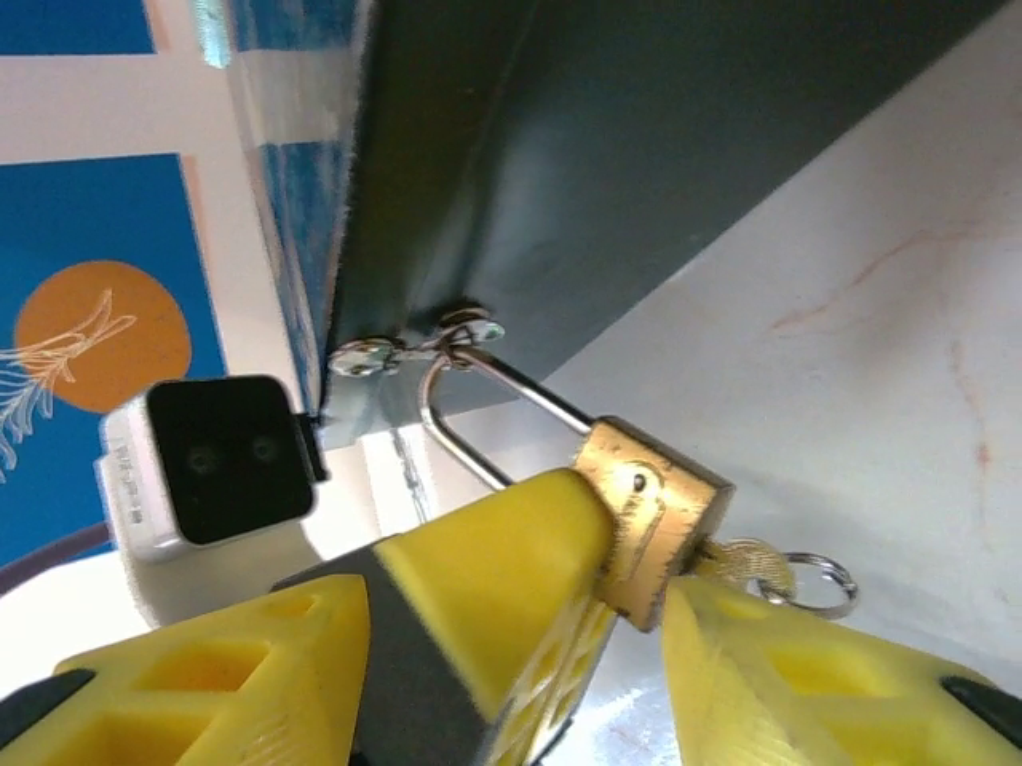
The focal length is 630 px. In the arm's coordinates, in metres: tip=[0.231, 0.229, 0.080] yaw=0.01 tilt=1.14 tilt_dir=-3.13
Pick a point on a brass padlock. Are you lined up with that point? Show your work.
Brass padlock: pixel (660, 508)
Spot straight below the gripper: (689, 546)
Offset right in the picture ≈ -0.004 m
Offset up in the picture ≈ 0.007 m
Picture right, in the arm's axes = (cos(yaw), sin(yaw)) = (cos(0.01), sin(0.01)) = (1.000, 0.010)
Picture up, in the arm's axes = (-sin(yaw), cos(yaw)) = (-0.010, 1.000)
Move = offset right · picture right + offset up · picture up = -0.004 · (1.000, 0.010) + 0.007 · (-0.010, 1.000) = (-0.004, 0.007) m
New position = tip + move = (0.231, 0.229) + (-0.004, 0.007) = (0.227, 0.236) m
Distance to move = √((-0.004)² + 0.007²) = 0.008 m
Lined up (within 0.02 m)? 0.008 < 0.02, so yes
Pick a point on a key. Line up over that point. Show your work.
Key: pixel (743, 562)
Spot straight below the gripper: (689, 546)
Offset right in the picture ≈ 0.006 m
Offset up in the picture ≈ -0.001 m
Picture right, in the arm's axes = (cos(yaw), sin(yaw)) = (cos(0.01), sin(0.01)) = (1.000, 0.010)
Picture up, in the arm's axes = (-sin(yaw), cos(yaw)) = (-0.010, 1.000)
Move = offset right · picture right + offset up · picture up = 0.006 · (1.000, 0.010) + (-0.001) · (-0.010, 1.000) = (0.006, -0.001) m
New position = tip + move = (0.231, 0.229) + (0.006, -0.001) = (0.237, 0.228) m
Distance to move = √(0.006² + (-0.001)²) = 0.006 m
Lined up before moving (within 0.02 m)? 0.006 < 0.02, so yes
